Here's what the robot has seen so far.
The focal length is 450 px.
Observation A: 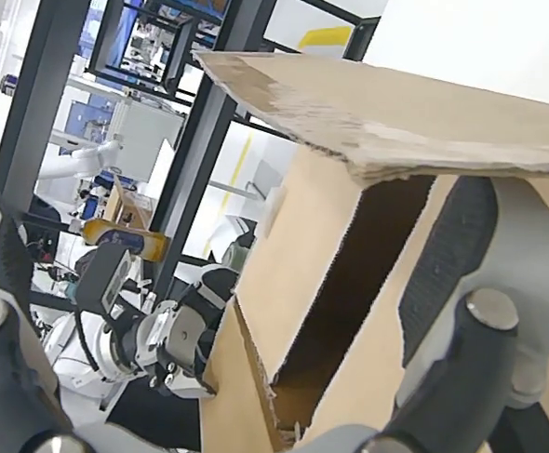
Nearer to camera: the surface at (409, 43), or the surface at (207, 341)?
surface at (207, 341)
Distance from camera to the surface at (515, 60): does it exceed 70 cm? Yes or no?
no
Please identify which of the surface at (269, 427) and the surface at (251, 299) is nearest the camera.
surface at (269, 427)
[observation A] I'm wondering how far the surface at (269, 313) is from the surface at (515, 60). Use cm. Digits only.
30.8
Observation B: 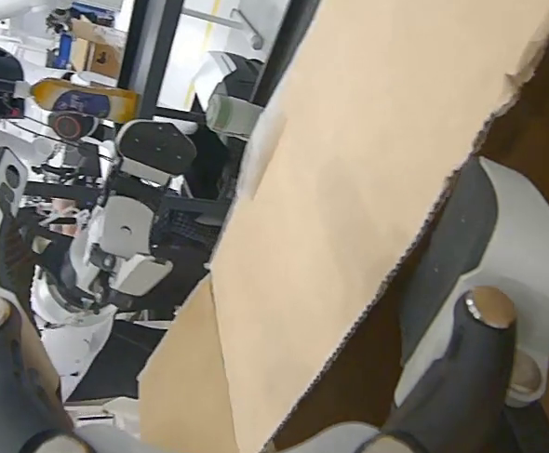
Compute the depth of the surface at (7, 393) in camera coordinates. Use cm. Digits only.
6.9
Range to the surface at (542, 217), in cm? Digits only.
8.7
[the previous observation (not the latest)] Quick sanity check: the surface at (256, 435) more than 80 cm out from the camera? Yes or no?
no
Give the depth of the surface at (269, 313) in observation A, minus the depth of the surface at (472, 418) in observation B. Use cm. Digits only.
29.7
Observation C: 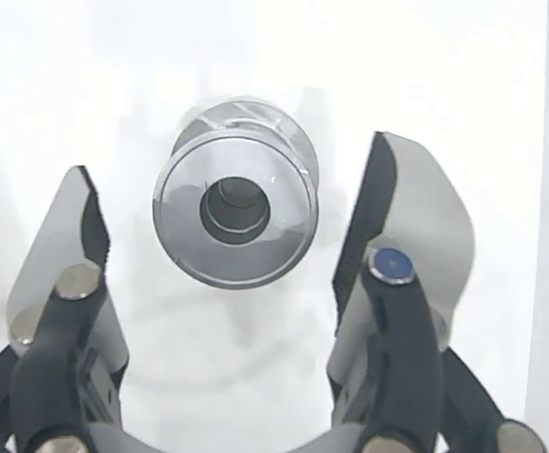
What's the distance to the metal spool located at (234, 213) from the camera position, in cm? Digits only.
13.6
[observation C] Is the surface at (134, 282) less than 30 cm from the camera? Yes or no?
yes
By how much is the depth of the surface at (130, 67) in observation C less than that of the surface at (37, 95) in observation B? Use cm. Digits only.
51.1
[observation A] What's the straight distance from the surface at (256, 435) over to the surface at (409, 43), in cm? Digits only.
46.2
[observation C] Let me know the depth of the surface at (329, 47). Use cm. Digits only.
16.8
